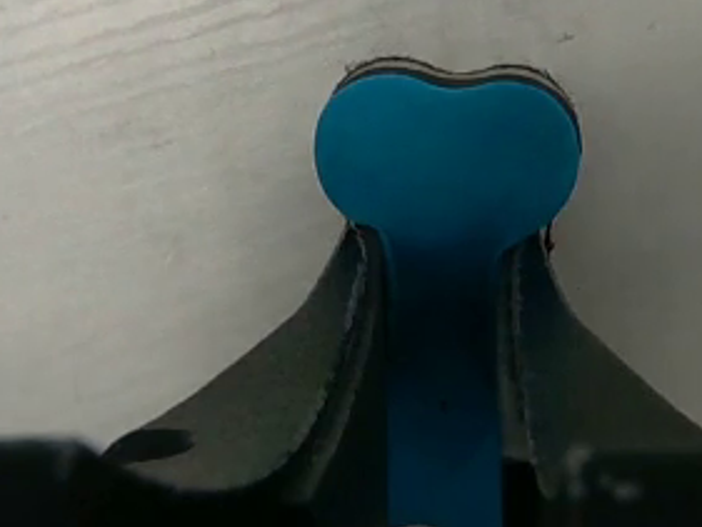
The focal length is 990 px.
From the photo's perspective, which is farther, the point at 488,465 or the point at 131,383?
the point at 131,383

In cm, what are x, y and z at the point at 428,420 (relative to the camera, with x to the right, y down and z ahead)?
(1.1, 2.2, 14.4)

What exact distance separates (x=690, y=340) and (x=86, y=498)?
0.484 ft

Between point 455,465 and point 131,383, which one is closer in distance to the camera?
point 455,465

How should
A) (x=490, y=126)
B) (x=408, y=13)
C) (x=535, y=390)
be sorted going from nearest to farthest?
(x=535, y=390) → (x=490, y=126) → (x=408, y=13)

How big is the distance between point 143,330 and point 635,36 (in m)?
0.099

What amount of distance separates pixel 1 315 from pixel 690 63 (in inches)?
4.99

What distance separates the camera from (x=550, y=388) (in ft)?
0.287

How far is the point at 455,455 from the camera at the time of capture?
0.475 feet

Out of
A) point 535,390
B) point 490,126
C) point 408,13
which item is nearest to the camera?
point 535,390

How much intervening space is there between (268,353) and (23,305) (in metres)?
0.090

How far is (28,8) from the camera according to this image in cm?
16.9

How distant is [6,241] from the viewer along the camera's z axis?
17.6 cm

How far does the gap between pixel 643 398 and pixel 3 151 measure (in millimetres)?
126

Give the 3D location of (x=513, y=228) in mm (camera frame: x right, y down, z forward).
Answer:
(23, -5, 135)

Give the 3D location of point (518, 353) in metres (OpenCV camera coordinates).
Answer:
(0.017, 0.009, 0.097)

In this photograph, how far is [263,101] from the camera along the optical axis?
0.170 m

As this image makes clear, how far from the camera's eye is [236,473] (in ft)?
0.228

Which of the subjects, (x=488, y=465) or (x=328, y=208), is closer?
(x=488, y=465)

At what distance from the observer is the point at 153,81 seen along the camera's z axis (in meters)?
0.170

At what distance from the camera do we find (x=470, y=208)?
136 millimetres

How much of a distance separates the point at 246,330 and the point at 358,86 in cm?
5.8

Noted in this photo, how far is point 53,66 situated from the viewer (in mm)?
171
